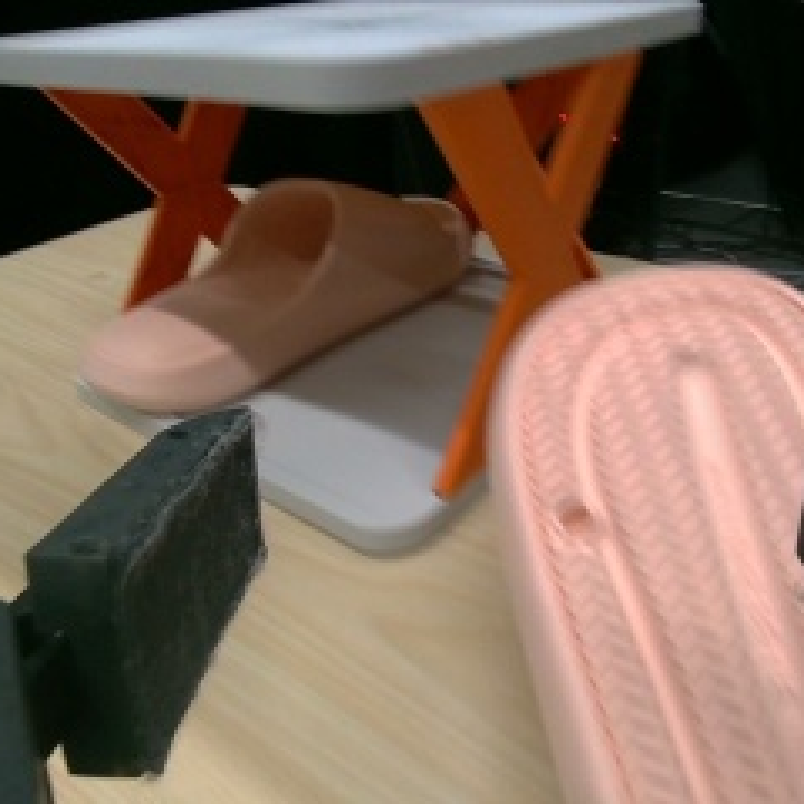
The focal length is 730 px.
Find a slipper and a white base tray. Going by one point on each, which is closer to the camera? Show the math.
Slipper: at (340, 252), depth: about 38.8 cm
White base tray: at (353, 417), depth: about 34.1 cm
Comparison: 34.1 < 38.8
Closer to the camera: white base tray
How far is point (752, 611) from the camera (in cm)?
16.3
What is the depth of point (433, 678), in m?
0.232
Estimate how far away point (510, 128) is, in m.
0.245
